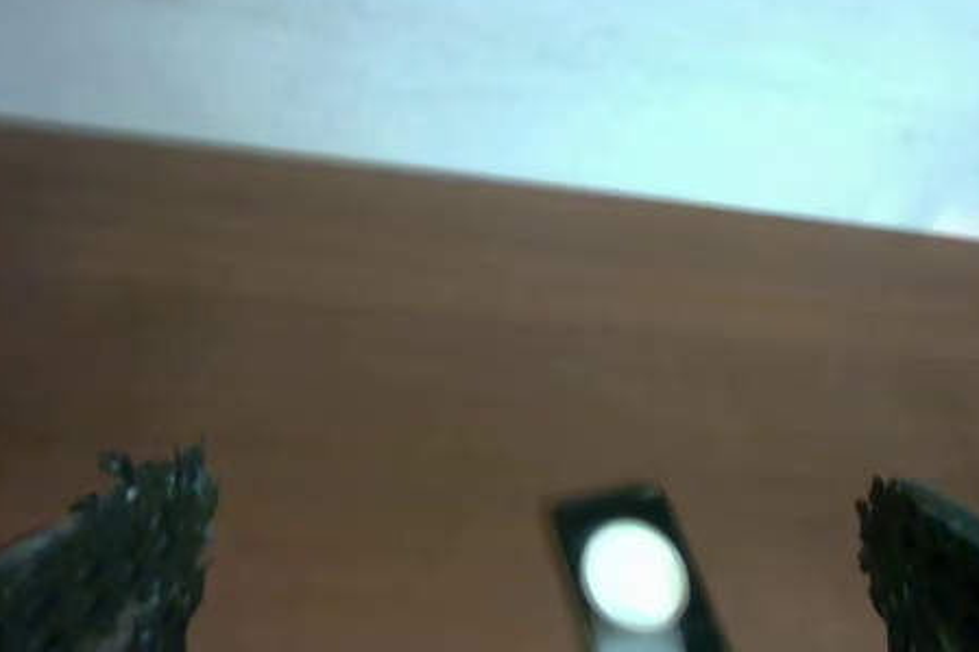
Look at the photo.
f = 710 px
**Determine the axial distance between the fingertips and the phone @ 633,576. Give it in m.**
0.191 m

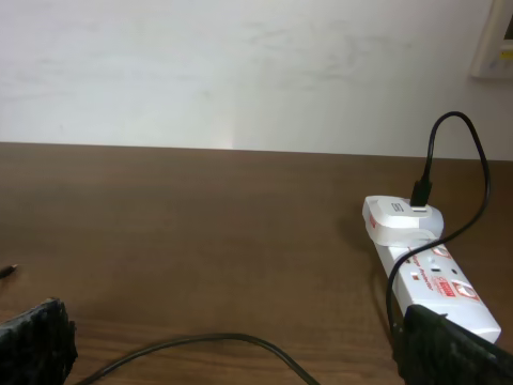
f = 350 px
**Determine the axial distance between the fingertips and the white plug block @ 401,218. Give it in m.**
0.230 m

